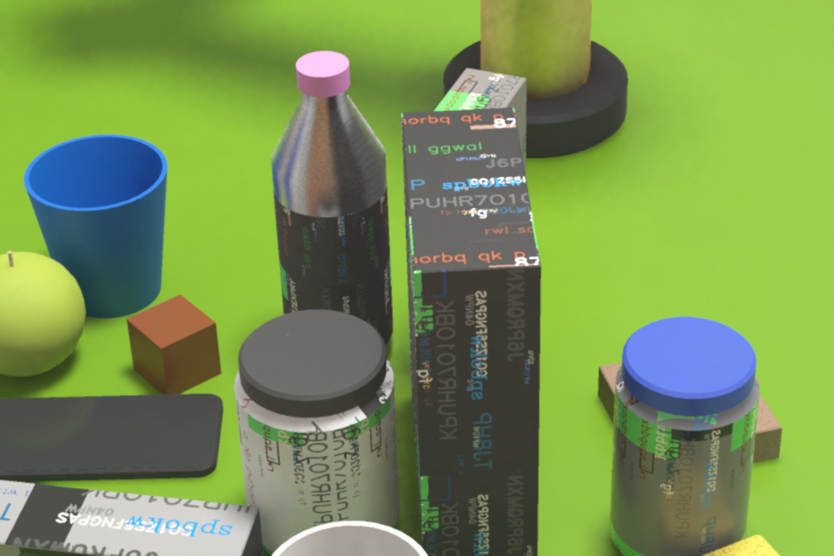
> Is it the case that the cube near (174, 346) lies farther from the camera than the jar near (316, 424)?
Yes
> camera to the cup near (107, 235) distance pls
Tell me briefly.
119.8 cm, roughly.
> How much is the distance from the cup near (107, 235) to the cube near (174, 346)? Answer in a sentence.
That's roughly 9.0 cm.
